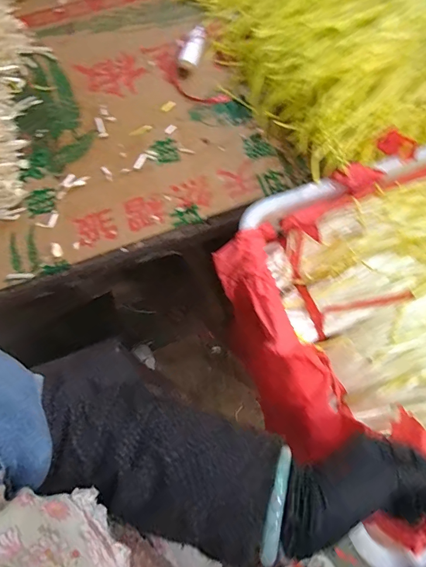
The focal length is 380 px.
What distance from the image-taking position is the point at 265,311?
0.455 m

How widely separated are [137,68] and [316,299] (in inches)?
18.25

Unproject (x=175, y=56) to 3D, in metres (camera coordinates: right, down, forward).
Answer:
(-0.059, -0.362, 0.579)

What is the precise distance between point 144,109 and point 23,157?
0.187 m

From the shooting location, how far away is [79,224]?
544 millimetres

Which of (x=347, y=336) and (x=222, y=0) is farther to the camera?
(x=222, y=0)

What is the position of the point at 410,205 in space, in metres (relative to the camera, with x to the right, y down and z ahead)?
(0.293, -0.116, 0.530)

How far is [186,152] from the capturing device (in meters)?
0.561

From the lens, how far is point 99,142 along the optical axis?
22.76 inches

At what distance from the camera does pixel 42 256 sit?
53.8 centimetres

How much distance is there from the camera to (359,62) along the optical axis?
0.426 m

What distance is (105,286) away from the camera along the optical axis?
115.8 cm

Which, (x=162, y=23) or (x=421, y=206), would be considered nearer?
(x=421, y=206)

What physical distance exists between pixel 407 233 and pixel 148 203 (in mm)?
375

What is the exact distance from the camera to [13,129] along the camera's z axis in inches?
22.46

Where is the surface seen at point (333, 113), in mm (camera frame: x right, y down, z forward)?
(155, -220, 456)

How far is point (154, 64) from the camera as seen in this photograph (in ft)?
1.966

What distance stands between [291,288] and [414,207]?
21.9 cm

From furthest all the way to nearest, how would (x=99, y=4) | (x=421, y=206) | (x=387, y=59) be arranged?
(x=99, y=4), (x=421, y=206), (x=387, y=59)

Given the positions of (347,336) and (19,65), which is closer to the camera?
(347,336)

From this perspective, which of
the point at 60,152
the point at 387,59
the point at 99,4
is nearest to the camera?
the point at 387,59

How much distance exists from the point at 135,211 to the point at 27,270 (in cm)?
15.9

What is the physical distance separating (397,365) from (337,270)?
0.147 metres
